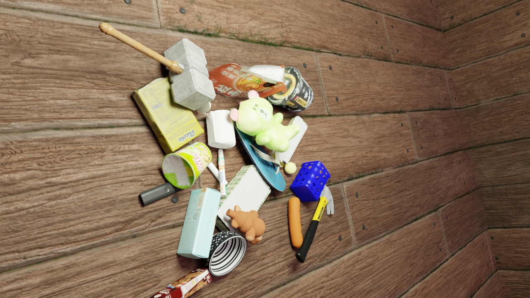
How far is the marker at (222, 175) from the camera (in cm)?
106.5
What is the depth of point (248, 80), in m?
1.060
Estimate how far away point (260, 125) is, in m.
1.050
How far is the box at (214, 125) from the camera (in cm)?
106.4
